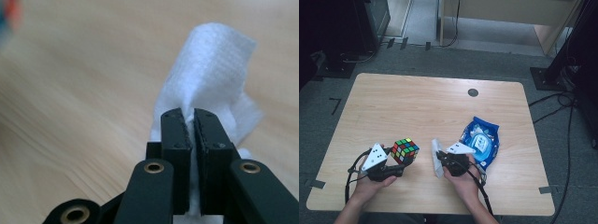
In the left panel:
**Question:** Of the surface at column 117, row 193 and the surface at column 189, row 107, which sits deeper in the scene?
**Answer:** It's the surface at column 117, row 193.

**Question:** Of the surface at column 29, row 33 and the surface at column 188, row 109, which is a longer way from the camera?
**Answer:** The surface at column 29, row 33 is the more distant one.

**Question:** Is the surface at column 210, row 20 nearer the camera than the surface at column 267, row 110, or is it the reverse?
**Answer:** The nearer one is the surface at column 267, row 110.

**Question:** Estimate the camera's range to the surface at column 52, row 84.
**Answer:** 209mm, roughly.

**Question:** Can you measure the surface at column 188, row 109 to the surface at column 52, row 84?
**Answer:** Around 143mm.

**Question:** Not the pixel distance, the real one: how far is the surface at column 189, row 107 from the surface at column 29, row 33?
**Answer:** 235mm or so.

